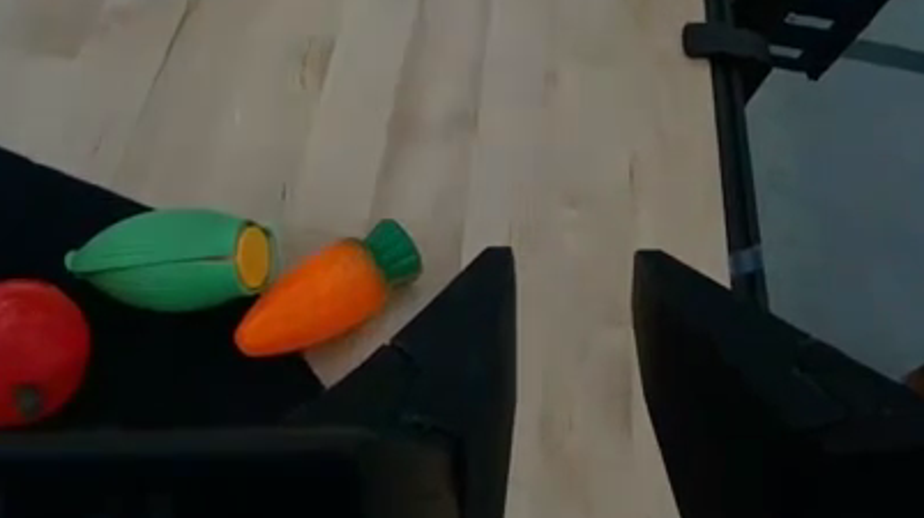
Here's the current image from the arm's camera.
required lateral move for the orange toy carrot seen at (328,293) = left
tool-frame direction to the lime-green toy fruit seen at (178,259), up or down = down
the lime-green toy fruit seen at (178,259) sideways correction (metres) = left by 0.155
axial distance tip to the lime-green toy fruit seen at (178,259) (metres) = 0.190
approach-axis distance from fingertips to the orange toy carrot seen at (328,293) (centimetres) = 20.2
